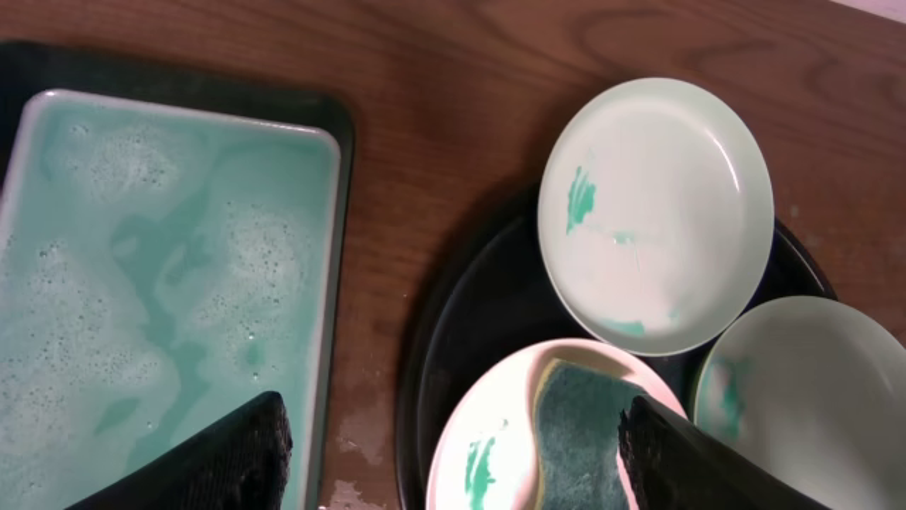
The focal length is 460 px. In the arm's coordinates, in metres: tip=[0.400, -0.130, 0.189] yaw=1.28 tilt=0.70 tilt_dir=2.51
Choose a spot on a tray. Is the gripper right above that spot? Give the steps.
Tray: at (491, 312)
Going straight down, the gripper lands at: (367, 370)
Gap right in the picture ≈ 0.079 m
Gap up in the picture ≈ 0.037 m
Picture right, in the arm's axes = (cos(yaw), sin(yaw)) = (cos(1.28), sin(1.28)) = (0.287, 0.958)
Picture up, in the arm's axes = (-sin(yaw), cos(yaw)) = (-0.958, 0.287)
Move = gap right · picture right + gap up · picture up = 0.079 · (0.287, 0.958) + 0.037 · (-0.958, 0.287) = (-0.013, 0.086) m
Target = tip + move = (0.400, -0.130) + (-0.013, 0.086) = (0.387, -0.044) m
Length of the move = √((-0.013)² + 0.086²) = 0.087 m
Lined up (within 0.02 m)? 0.087 ≥ 0.02, so no
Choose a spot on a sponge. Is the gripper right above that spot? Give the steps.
Sponge: at (583, 398)
Going straight down, the gripper lands at: (367, 370)
Gap right in the picture ≈ 0.122 m
Gap up in the picture ≈ -0.015 m
Picture right, in the arm's axes = (cos(yaw), sin(yaw)) = (cos(1.28), sin(1.28)) = (0.287, 0.958)
Picture up, in the arm's axes = (-sin(yaw), cos(yaw)) = (-0.958, 0.287)
Move = gap right · picture right + gap up · picture up = 0.122 · (0.287, 0.958) + (-0.015) · (-0.958, 0.287) = (0.049, 0.113) m
Target = tip + move = (0.400, -0.130) + (0.049, 0.113) = (0.449, -0.017) m
Length of the move = √(0.049² + 0.113²) = 0.123 m
Lined up (within 0.02 m)? 0.123 ≥ 0.02, so no
